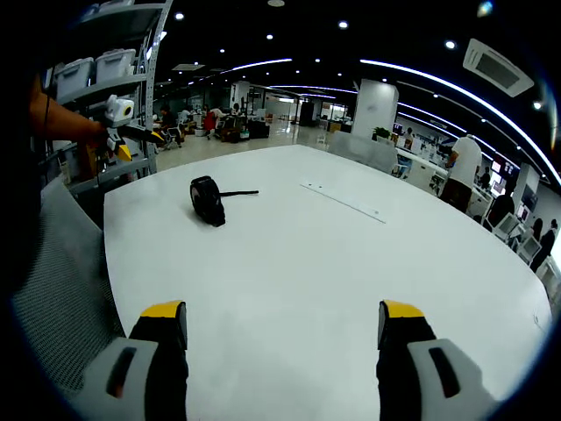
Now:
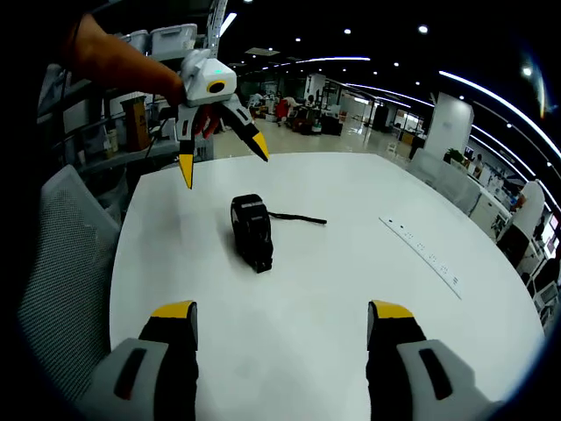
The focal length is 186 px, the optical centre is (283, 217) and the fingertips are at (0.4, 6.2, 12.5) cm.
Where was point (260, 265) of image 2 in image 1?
[218, 221]
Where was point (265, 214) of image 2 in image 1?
[216, 187]
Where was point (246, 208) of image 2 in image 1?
[203, 183]
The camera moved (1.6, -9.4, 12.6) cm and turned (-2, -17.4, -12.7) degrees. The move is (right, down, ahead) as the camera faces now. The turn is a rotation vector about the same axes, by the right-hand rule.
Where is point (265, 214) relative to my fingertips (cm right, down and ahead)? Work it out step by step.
Same point in image 1: (216, 187)
Lens distortion: too large to triangulate
Estimated depth ~ 25.3 cm
Right of the camera = (x - centre x) * depth / focal length = (265 - 283) * 25.3 / 186 = -2.4 cm
Down from the camera = (y - centre y) * depth / focal length = (214 - 217) * 25.3 / 186 = -0.4 cm
Offset = (right, down, depth) - fingertips = (-2.4, -0.4, 25.3) - (0.4, 6.2, 12.5) = (-2.8, -6.6, 12.8) cm
Between the fingers? no
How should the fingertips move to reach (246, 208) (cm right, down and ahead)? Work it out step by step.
Same point in image 1: (203, 183)
Lens distortion: too large to triangulate
Estimated depth ~ 25.0 cm
Right of the camera = (x - centre x) * depth / focal length = (246 - 283) * 25.0 / 186 = -5.0 cm
Down from the camera = (y - centre y) * depth / focal length = (208 - 217) * 25.0 / 186 = -1.2 cm
Offset = (right, down, depth) - fingertips = (-5.0, -1.2, 25.0) - (0.4, 6.2, 12.5) = (-5.4, -7.4, 12.5) cm
Between the fingers? no
